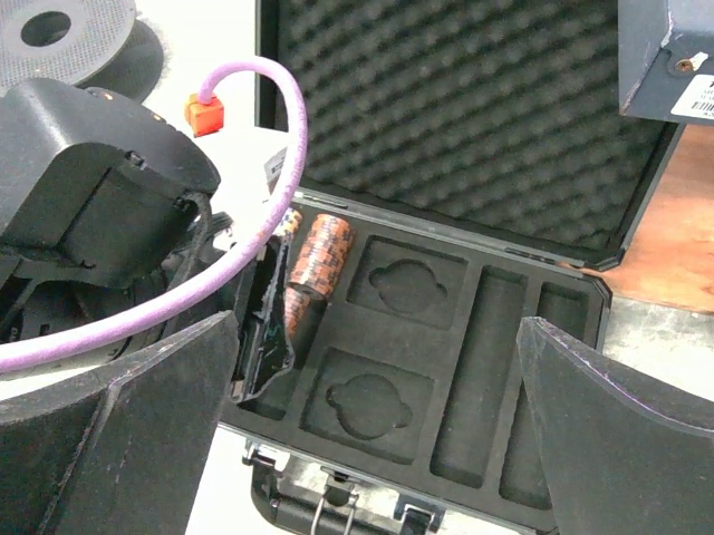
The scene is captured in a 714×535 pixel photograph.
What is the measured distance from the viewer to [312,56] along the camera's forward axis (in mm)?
408

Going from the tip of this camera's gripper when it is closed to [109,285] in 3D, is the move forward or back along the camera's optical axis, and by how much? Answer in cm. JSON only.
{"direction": "forward", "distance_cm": 4.1}

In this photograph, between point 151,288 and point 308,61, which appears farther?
point 308,61

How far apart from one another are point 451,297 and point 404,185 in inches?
4.24

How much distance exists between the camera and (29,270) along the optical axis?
16.6 centimetres

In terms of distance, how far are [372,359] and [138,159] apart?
26.1 centimetres

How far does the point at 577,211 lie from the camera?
0.395 m

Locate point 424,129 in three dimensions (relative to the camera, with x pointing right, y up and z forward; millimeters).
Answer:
(57, 116, 404)

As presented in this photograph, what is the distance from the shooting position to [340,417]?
390 millimetres

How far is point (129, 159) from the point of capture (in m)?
0.164

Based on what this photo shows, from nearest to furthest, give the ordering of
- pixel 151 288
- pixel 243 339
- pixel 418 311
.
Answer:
pixel 151 288
pixel 243 339
pixel 418 311

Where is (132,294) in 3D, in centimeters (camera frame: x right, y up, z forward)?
(-9.8, -1.2, 21.9)

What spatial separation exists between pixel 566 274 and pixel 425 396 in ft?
0.516

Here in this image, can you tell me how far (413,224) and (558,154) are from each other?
134 mm

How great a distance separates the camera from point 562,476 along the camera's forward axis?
0.107m

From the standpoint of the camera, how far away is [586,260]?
15.59 inches

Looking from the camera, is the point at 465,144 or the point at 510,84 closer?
the point at 510,84

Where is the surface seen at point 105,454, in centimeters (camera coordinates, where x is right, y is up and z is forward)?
(-4.4, -3.3, 8.7)

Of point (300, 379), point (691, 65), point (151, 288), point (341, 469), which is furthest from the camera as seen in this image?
point (300, 379)

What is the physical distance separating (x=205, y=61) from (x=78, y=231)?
501 millimetres

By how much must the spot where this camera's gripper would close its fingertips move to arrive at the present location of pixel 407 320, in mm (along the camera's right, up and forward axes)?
(37, -26, 247)

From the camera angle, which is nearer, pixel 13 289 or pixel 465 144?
pixel 13 289

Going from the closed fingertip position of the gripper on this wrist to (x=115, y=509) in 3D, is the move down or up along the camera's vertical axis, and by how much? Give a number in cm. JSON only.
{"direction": "down", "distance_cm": 2.6}

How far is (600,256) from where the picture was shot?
0.394 m

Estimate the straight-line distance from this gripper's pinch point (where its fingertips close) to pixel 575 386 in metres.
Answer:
0.064

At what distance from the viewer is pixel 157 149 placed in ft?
0.575

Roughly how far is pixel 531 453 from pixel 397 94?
1.008 feet
